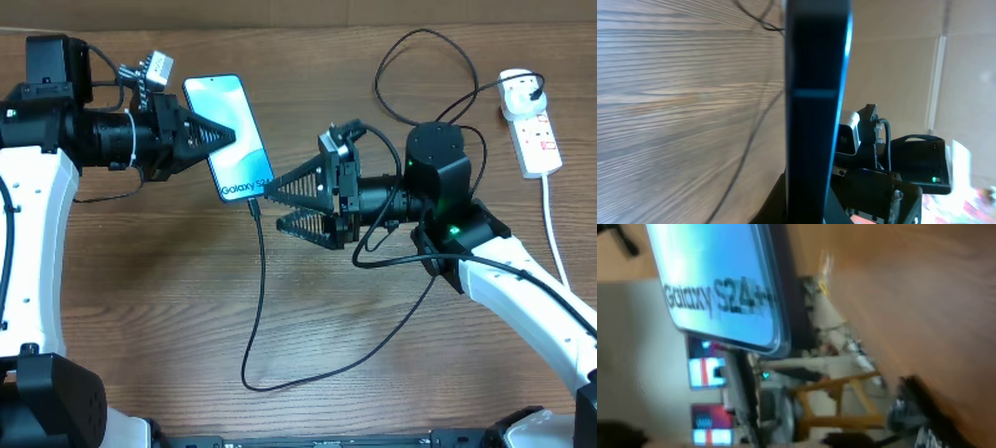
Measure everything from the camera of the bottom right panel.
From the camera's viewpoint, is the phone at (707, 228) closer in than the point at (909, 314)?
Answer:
yes
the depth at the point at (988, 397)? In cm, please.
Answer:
40.5 cm
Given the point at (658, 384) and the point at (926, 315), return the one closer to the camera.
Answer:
the point at (926, 315)
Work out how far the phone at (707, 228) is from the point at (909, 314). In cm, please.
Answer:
47.5 cm
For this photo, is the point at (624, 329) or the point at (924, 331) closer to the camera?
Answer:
the point at (924, 331)
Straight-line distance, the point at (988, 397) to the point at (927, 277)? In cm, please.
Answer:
15.6 cm
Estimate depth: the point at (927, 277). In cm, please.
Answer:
48.1 cm
